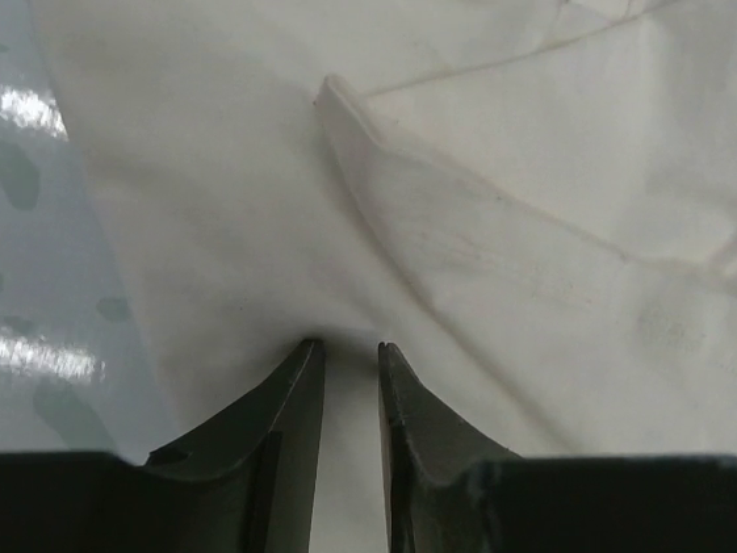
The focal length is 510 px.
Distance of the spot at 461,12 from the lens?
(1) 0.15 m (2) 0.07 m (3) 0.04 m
1
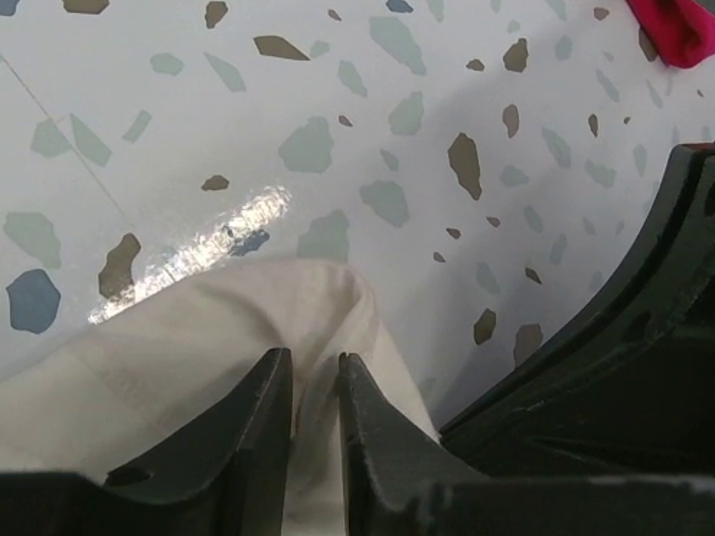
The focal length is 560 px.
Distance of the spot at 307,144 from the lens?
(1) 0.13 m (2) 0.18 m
2
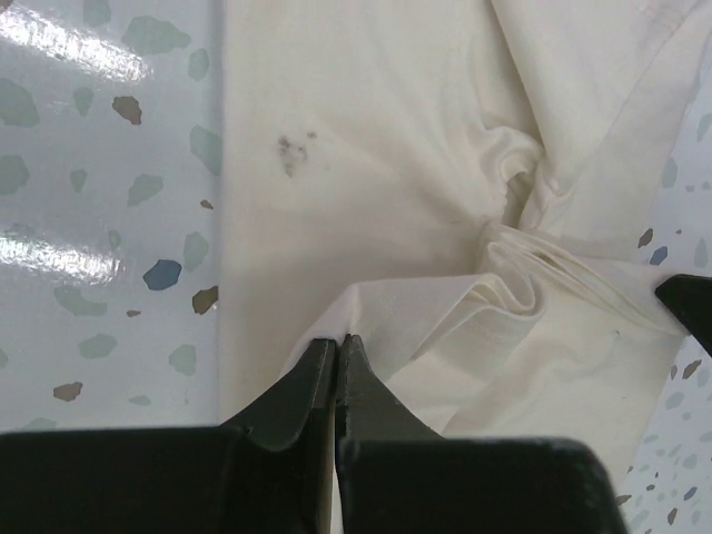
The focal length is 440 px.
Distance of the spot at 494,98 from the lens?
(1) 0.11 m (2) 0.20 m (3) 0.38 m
2
